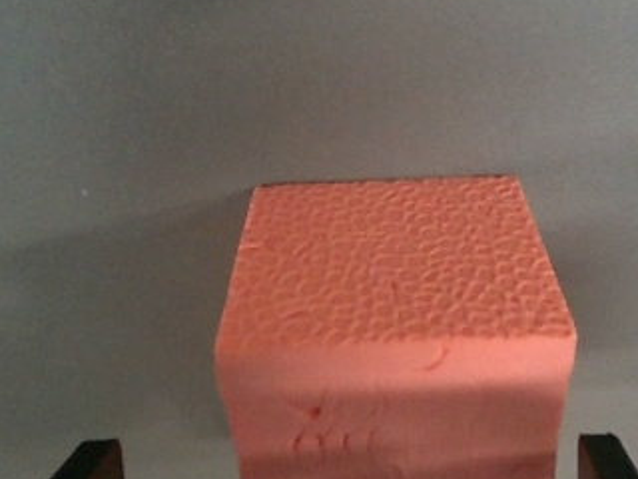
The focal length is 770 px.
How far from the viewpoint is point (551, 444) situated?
0.430ft

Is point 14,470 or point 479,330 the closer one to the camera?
point 479,330

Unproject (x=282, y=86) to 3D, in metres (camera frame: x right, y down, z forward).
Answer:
(-0.008, -0.034, 0.170)

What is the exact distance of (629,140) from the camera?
172 millimetres

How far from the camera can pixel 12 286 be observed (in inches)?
7.88

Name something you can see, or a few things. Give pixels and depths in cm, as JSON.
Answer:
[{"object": "orange block", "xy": [397, 376], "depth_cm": 12.6}]

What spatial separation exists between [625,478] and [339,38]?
0.335 feet

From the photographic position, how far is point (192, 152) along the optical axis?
17.9 centimetres

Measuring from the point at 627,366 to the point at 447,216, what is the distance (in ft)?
0.265

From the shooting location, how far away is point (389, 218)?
0.162m

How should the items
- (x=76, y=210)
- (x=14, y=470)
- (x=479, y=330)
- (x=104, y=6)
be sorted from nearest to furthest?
(x=479, y=330) < (x=104, y=6) < (x=76, y=210) < (x=14, y=470)

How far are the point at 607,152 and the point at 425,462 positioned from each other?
8.5 centimetres

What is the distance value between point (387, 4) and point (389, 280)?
0.198 ft

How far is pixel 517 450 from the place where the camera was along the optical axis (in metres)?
0.132

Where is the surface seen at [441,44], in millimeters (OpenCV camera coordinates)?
(27, -42, 163)

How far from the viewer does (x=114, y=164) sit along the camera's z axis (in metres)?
0.182

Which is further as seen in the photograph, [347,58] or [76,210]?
[76,210]

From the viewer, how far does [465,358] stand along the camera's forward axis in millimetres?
124
